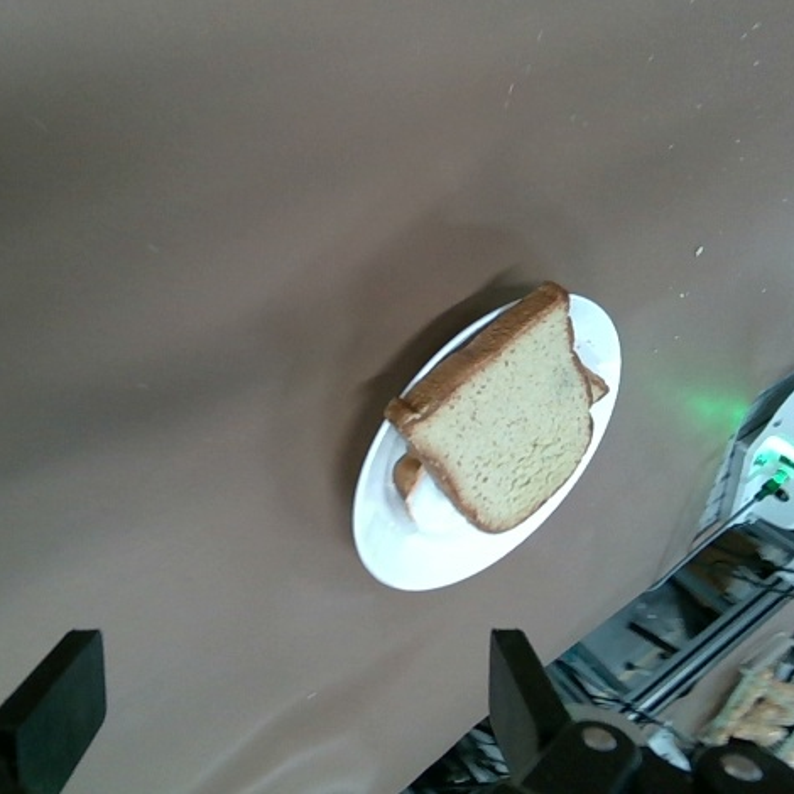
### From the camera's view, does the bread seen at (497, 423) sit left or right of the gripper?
Right

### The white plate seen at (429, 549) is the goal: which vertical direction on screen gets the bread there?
Down

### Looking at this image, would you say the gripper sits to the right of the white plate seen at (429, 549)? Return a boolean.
False

